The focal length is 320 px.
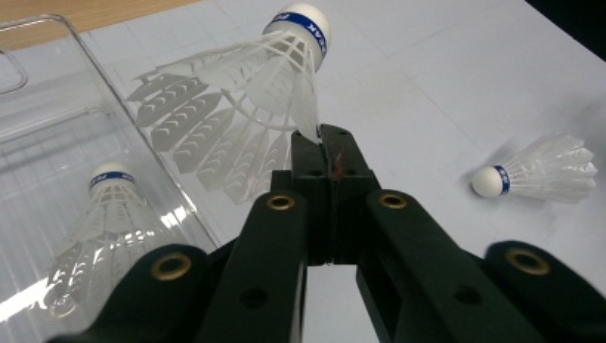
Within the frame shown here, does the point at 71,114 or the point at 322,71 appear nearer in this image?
the point at 71,114

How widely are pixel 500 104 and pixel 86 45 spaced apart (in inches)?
15.92

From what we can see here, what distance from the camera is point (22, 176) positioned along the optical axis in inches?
8.24

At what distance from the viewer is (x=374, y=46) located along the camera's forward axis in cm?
34.7

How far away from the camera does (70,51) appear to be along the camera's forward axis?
0.26 m

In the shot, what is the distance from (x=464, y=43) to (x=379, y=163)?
22.5cm

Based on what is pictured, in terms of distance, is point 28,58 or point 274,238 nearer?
point 274,238

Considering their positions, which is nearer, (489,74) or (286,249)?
(286,249)

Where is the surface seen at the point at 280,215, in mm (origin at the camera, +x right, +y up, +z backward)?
(-5, -10, -74)

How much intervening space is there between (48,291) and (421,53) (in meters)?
0.39

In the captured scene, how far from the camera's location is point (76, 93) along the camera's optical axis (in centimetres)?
24.5

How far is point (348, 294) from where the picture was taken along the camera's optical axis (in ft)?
0.71

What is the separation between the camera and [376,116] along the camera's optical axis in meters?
0.30

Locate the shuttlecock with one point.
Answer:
(262, 68)

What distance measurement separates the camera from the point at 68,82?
0.25m

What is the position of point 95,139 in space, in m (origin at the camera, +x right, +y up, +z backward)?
(-0.151, 0.023, -0.231)

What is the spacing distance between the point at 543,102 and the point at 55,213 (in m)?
0.47

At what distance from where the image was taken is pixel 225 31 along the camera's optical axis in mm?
310
